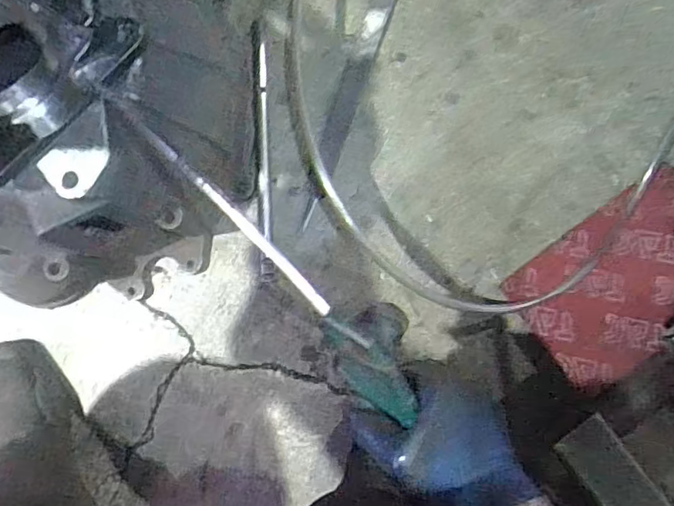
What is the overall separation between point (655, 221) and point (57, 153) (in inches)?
23.30

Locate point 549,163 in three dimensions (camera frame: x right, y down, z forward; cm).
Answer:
(23.8, -10.0, 60.6)

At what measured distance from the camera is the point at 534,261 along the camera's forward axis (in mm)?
594

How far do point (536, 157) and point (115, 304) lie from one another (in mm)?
503

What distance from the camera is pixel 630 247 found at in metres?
0.58

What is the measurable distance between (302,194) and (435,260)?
16.5 centimetres

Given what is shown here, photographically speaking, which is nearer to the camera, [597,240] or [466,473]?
[466,473]

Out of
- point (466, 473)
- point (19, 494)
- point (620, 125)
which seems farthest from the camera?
point (620, 125)

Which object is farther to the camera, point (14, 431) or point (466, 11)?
point (466, 11)

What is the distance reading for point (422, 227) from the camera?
0.60 metres

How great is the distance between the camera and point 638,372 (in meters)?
0.56

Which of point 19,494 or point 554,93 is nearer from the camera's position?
point 19,494

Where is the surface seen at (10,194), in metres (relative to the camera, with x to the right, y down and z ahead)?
(-0.276, -0.049, 0.458)

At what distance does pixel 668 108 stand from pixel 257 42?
46.6 cm

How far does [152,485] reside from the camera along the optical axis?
0.60m

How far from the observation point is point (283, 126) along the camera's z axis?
614 mm

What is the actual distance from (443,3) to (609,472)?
20.22 inches

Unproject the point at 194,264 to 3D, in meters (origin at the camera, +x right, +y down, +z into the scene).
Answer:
(-0.158, 0.013, 0.600)

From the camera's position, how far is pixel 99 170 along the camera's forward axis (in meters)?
0.44

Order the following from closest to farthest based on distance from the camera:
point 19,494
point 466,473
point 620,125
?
point 466,473 < point 19,494 < point 620,125

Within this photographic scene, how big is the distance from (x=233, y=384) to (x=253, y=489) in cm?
11.5

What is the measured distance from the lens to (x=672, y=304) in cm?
57.0

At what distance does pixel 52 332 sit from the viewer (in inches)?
24.23
